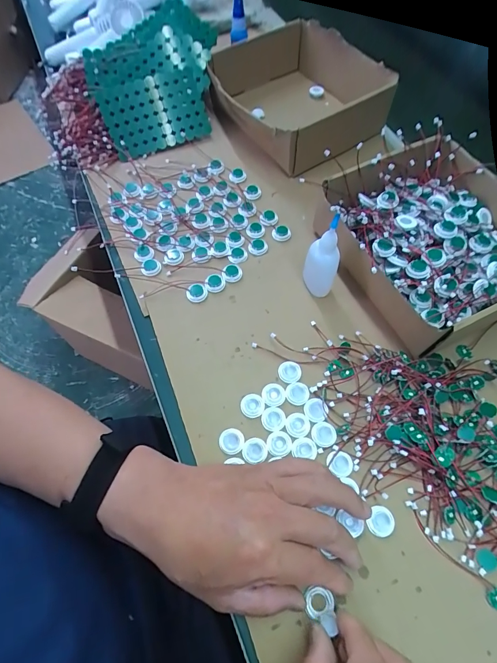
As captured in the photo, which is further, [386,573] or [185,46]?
[185,46]

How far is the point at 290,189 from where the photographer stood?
18.99 inches

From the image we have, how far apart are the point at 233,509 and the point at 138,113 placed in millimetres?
514

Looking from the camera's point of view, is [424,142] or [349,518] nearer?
[349,518]

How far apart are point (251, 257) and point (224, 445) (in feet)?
0.719

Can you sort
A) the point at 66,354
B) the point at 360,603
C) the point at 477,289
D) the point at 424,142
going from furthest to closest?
the point at 66,354 > the point at 424,142 > the point at 477,289 > the point at 360,603

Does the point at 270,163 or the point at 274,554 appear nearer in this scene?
the point at 274,554

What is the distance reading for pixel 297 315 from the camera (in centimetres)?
40.0

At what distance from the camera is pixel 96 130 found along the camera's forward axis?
19.75 inches

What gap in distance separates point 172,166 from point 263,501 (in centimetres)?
43.6

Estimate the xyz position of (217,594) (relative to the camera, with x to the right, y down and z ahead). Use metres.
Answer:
(-0.021, 0.182, 0.253)

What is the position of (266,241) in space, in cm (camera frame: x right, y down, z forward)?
(2.3, -11.1, 45.4)

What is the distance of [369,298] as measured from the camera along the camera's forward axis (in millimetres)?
410

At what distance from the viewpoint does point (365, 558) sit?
0.299 metres

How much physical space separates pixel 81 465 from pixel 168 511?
2.94 inches

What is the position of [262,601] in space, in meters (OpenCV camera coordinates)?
(0.010, 0.196, 0.265)

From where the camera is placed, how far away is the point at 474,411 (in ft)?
1.138

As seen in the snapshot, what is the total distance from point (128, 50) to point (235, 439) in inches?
21.12

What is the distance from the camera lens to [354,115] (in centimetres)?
47.7

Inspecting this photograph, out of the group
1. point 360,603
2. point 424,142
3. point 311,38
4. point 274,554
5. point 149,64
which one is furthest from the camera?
point 311,38

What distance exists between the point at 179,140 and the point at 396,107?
305 millimetres

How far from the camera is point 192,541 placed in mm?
251

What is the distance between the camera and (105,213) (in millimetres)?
461
